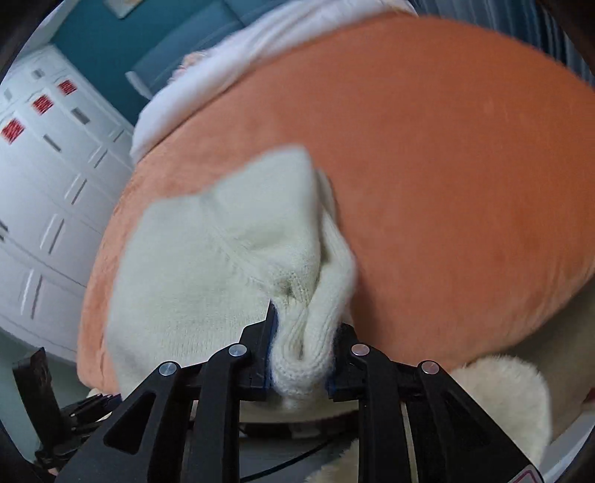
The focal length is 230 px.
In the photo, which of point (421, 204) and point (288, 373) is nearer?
point (288, 373)

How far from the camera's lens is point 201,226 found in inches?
6.63

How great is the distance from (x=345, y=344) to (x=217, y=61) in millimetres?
1119

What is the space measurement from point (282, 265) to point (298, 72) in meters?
0.57

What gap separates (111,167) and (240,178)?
191.3 centimetres

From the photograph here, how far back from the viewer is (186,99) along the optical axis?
2.512ft

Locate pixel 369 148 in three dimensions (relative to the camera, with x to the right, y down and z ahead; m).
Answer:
(0.073, -0.102, 0.208)

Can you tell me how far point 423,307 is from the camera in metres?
0.12

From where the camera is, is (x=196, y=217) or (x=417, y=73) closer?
(x=196, y=217)

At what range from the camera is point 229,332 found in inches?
4.45

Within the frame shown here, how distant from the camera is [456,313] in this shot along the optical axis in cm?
11.0

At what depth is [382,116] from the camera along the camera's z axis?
0.22 metres

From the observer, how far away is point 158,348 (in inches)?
4.79

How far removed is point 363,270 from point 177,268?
134 millimetres

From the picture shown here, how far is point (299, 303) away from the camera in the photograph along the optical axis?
9.8 cm

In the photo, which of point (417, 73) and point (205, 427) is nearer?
point (205, 427)

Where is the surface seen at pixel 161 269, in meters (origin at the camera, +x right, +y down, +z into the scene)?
(-0.108, 0.016, 0.160)

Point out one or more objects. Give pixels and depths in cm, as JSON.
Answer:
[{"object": "white knitted garment", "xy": [223, 253], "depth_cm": 14.2}]
